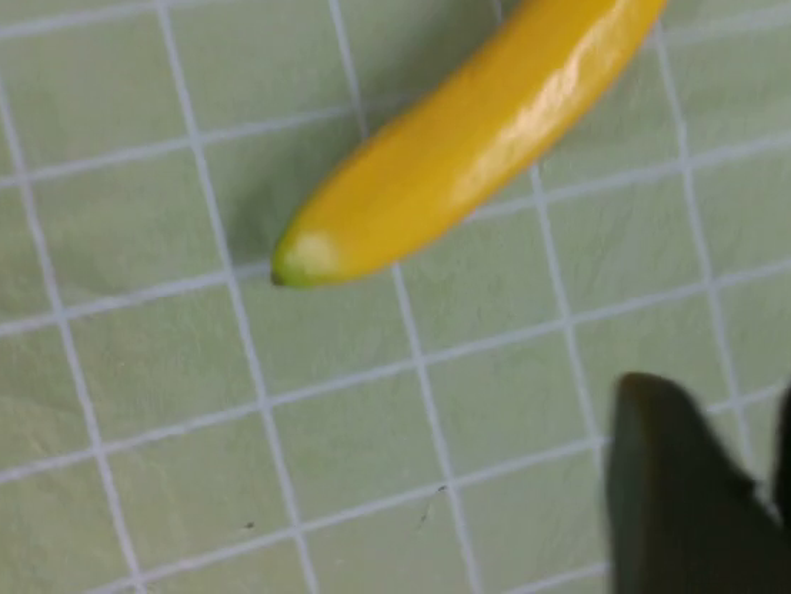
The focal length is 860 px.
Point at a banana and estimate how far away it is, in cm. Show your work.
Location: (433, 164)
Endpoints: (456, 70), (546, 150)
Size in pixels = sqrt((546 - 456)**2 + (150 - 70)**2) = 120 px
Actual size ~ 3.4 cm
Depth = focal length * actual size / size in pixels = 860 * 3.4 / 120 = 24.4 cm
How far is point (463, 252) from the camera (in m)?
0.274
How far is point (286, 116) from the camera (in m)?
0.263
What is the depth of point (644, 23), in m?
0.241
